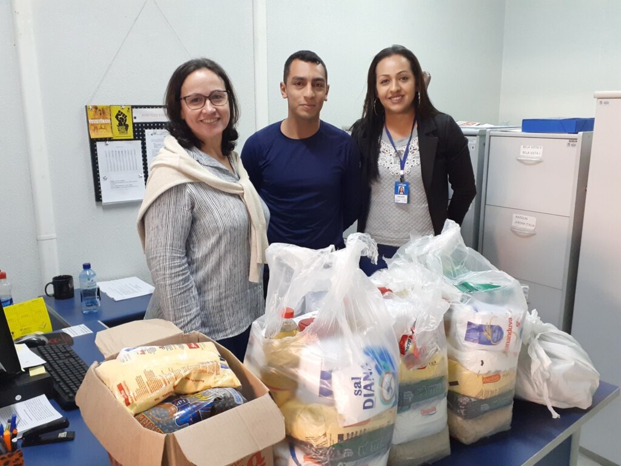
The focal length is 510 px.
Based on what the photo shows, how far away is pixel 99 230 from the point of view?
101 inches

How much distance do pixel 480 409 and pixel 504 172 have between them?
6.19 feet

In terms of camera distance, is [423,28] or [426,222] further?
[423,28]

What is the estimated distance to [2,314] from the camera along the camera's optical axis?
3.96ft

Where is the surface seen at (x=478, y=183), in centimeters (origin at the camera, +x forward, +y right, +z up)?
(282, 93, 28)

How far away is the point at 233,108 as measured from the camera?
1.72 meters

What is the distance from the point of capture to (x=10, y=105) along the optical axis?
7.29 feet

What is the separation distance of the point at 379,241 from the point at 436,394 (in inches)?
48.5

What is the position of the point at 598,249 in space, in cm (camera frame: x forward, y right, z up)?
(236, 134, -8)

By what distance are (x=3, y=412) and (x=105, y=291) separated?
4.14 ft

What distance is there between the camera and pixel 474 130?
2.76 m

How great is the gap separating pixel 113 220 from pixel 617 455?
2739mm

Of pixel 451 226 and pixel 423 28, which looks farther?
pixel 423 28

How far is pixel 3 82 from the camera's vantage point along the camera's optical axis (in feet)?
7.20

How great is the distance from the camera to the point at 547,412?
1.23m

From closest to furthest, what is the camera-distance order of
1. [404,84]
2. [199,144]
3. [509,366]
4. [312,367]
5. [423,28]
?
[312,367] → [509,366] → [199,144] → [404,84] → [423,28]

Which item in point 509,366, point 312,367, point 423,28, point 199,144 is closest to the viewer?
point 312,367

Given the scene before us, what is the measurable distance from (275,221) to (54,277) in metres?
1.10

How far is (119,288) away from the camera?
2504 mm

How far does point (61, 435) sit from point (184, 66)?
106cm

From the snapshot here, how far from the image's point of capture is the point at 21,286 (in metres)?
2.36

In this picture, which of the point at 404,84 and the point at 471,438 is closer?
the point at 471,438

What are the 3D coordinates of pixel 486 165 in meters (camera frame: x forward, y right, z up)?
(2.78, 0.97, 0.37)
